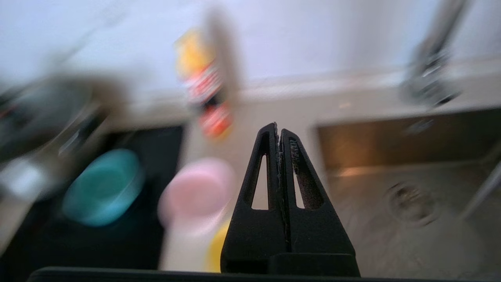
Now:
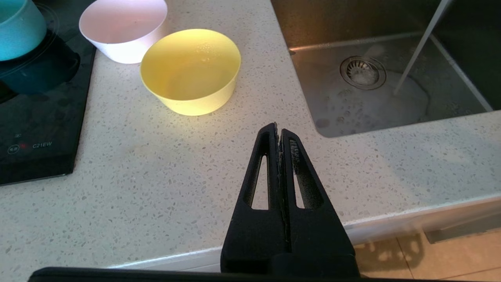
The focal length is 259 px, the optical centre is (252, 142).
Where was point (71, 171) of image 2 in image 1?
out of view
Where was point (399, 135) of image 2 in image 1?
out of view
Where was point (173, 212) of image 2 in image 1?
out of view
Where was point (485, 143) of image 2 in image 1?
out of view
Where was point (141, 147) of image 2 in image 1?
out of view
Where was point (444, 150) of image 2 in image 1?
out of view
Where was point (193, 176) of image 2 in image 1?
out of view
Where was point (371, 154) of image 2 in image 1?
out of view
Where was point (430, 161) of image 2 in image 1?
out of view
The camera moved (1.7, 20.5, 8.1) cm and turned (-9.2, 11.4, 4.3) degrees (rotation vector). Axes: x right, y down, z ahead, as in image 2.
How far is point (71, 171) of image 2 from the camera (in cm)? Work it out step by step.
Same point in image 1: out of view, so can't triangulate
Depth ≈ 28.3 cm
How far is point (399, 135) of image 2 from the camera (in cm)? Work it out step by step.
Same point in image 1: out of view, so can't triangulate
Depth ≈ 30.0 cm
